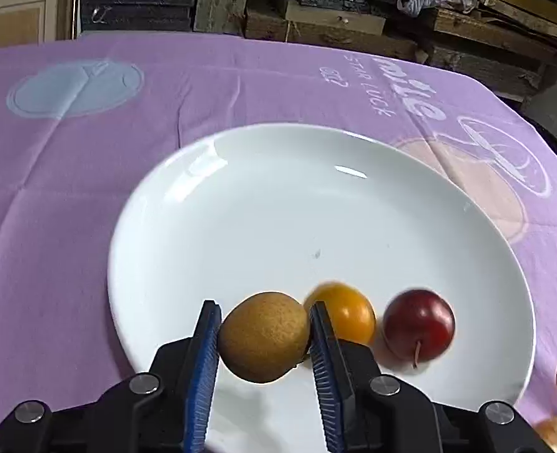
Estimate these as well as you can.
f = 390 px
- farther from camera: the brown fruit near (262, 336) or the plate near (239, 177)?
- That's the plate.
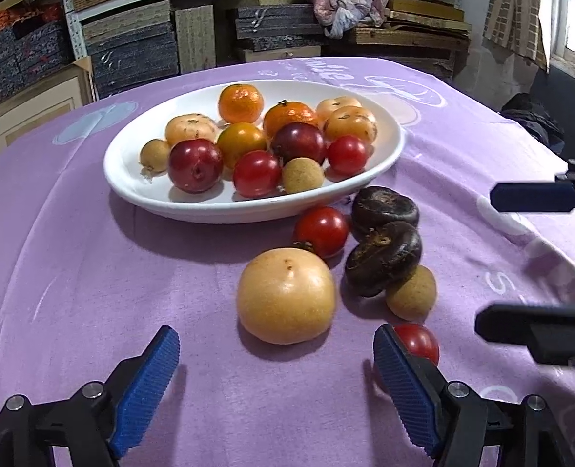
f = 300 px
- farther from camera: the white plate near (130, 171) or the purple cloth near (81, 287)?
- That's the white plate.
